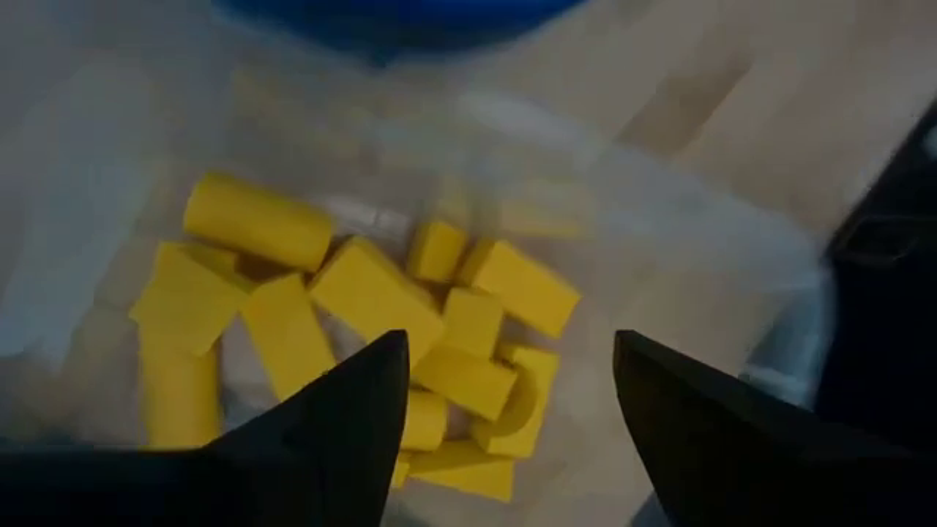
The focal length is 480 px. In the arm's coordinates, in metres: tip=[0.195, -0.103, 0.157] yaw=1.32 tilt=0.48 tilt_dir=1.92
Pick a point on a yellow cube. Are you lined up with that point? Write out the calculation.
Yellow cube: pixel (287, 335)
Going straight down, the gripper lands at: (389, 286)
Error right in the picture ≈ -0.046 m
Error up in the picture ≈ -0.022 m
Picture right, in the arm's axes = (cos(yaw), sin(yaw)) = (cos(1.32), sin(1.32)) = (0.248, 0.969)
Picture up, in the arm's axes = (-sin(yaw), cos(yaw)) = (-0.969, 0.248)
Move = error right × picture right + error up × picture up = -0.046 × (0.248, 0.969) + (-0.022) × (-0.969, 0.248) = (0.010, -0.050) m
Target = tip + move = (0.195, -0.103) + (0.010, -0.050) = (0.205, -0.153) m
Distance to move = √(0.010² + (-0.050)²) = 0.051 m
Lined up (within 0.02 m)? 0.051 ≥ 0.02, so no
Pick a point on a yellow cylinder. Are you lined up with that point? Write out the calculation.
Yellow cylinder: pixel (428, 410)
Going straight down, the gripper lands at: (389, 286)
Error right in the picture ≈ 0.021 m
Error up in the picture ≈ -0.068 m
Picture right, in the arm's axes = (cos(yaw), sin(yaw)) = (cos(1.32), sin(1.32)) = (0.248, 0.969)
Picture up, in the arm's axes = (-sin(yaw), cos(yaw)) = (-0.969, 0.248)
Move = error right × picture right + error up × picture up = 0.021 × (0.248, 0.969) + (-0.068) × (-0.969, 0.248) = (0.071, 0.003) m
Target = tip + move = (0.195, -0.103) + (0.071, 0.003) = (0.266, -0.100) m
Distance to move = √(0.071² + 0.003²) = 0.071 m
Lined up (within 0.02 m)? 0.071 ≥ 0.02, so no
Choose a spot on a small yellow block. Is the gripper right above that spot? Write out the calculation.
Small yellow block: pixel (505, 438)
Going straight down, the gripper lands at: (389, 286)
Error right in the picture ≈ 0.062 m
Error up in the picture ≈ -0.086 m
Picture right, in the arm's axes = (cos(yaw), sin(yaw)) = (cos(1.32), sin(1.32)) = (0.248, 0.969)
Picture up, in the arm's axes = (-sin(yaw), cos(yaw)) = (-0.969, 0.248)
Move = error right × picture right + error up × picture up = 0.062 × (0.248, 0.969) + (-0.086) × (-0.969, 0.248) = (0.099, 0.039) m
Target = tip + move = (0.195, -0.103) + (0.099, 0.039) = (0.294, -0.064) m
Distance to move = √(0.099² + 0.039²) = 0.106 m
Lined up (within 0.02 m)? 0.106 ≥ 0.02, so no
